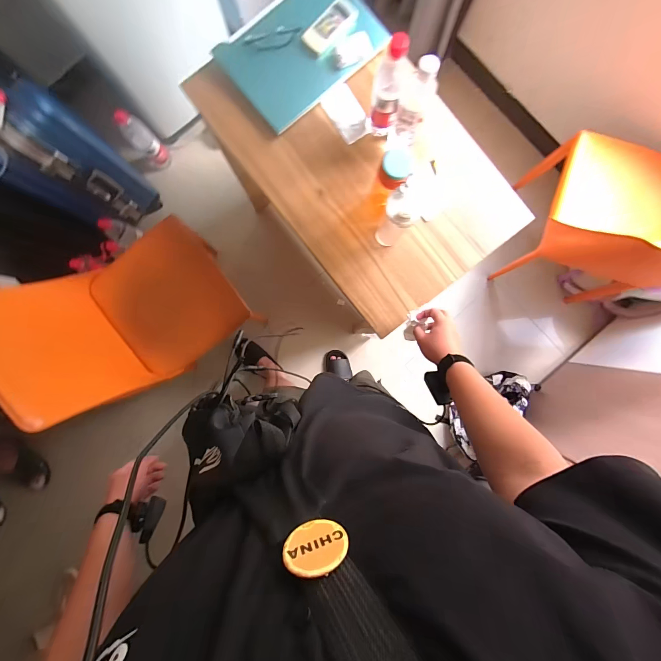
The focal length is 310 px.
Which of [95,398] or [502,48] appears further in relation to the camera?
[502,48]

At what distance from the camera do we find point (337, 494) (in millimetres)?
255

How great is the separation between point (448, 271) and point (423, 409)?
84.3 centimetres

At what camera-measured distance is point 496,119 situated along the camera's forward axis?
1528mm

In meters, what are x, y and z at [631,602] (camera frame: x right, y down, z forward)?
(0.166, 0.150, 0.173)

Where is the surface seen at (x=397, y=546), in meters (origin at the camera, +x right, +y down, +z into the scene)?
(0.043, 0.138, 0.200)

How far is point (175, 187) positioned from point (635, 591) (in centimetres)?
196.4

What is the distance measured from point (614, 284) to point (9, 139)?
213.8cm

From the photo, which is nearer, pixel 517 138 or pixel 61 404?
pixel 61 404

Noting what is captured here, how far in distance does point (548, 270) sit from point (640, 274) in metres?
0.551

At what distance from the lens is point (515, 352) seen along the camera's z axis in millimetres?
1580

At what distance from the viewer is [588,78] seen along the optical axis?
1.453 metres

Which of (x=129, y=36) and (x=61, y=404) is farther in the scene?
(x=129, y=36)

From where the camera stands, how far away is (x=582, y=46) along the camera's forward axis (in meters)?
1.402

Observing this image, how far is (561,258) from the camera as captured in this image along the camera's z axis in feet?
4.146

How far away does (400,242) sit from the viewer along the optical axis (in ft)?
2.564

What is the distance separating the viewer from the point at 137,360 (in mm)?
1081

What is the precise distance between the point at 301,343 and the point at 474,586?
1.373m

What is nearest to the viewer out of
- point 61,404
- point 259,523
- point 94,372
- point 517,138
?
point 259,523

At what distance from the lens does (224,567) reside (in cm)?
20.8

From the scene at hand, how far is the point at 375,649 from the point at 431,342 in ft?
1.725

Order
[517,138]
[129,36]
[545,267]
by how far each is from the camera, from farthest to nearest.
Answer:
[545,267], [517,138], [129,36]

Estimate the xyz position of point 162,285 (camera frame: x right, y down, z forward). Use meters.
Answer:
(-0.584, -0.158, 1.095)
